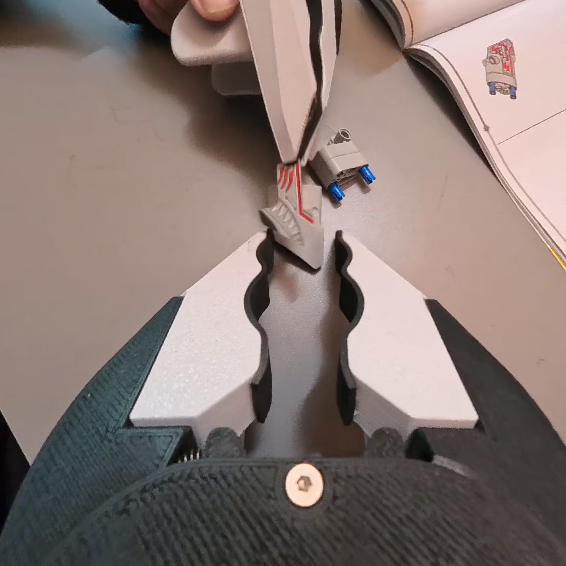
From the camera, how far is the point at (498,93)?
roughly 159 mm

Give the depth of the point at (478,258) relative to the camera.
roughly 151 mm

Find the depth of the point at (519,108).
roughly 160 mm

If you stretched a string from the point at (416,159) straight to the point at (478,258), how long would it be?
roughly 61 mm

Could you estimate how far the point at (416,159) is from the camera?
roughly 163 mm

